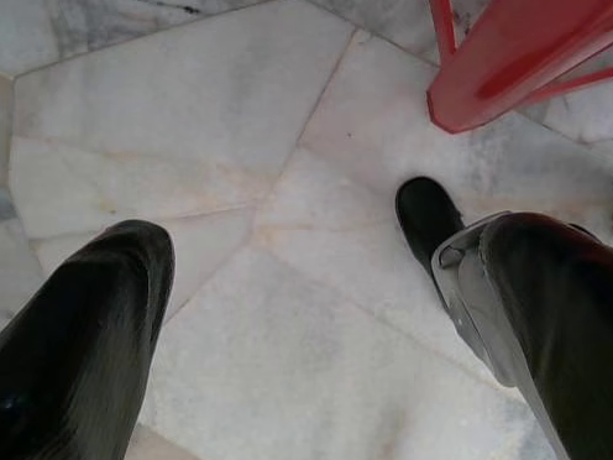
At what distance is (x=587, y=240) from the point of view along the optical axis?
82mm

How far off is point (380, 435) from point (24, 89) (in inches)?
26.91

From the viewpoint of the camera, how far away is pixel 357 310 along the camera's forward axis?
0.670 meters

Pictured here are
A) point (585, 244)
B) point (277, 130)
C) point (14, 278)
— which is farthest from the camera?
point (14, 278)

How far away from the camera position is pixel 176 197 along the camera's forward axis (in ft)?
2.230

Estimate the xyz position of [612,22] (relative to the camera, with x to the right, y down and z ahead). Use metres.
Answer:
(0.161, -0.109, 0.261)

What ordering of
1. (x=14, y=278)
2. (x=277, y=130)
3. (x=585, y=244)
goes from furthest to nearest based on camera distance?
1. (x=14, y=278)
2. (x=277, y=130)
3. (x=585, y=244)

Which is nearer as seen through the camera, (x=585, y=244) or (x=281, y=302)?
(x=585, y=244)

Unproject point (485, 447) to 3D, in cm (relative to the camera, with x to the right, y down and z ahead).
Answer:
(23.5, 28.6, 67.6)

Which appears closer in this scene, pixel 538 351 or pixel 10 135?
pixel 538 351

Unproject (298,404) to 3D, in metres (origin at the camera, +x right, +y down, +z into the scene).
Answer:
(-0.011, 0.239, 0.699)

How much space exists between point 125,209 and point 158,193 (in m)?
0.055

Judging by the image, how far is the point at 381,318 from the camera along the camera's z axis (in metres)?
0.667

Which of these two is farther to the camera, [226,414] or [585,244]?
[226,414]

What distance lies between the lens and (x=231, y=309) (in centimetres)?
69.1

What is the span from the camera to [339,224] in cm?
65.8

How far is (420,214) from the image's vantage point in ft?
2.014

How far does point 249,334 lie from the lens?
0.693 meters

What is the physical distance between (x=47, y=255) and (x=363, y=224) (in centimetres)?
45.4

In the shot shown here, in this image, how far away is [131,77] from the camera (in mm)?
664

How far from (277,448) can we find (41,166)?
20.33 inches

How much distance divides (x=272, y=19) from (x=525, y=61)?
0.369 metres
